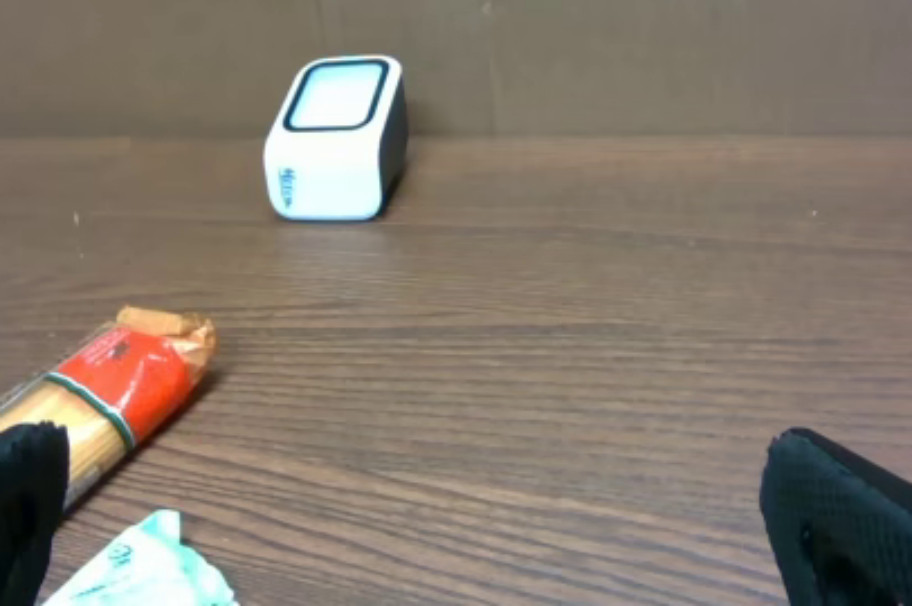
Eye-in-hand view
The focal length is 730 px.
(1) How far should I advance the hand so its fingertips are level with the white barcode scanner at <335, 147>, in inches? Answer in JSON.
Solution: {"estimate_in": 16.4}
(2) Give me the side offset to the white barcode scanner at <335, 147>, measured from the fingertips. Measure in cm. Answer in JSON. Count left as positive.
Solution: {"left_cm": 5.7}
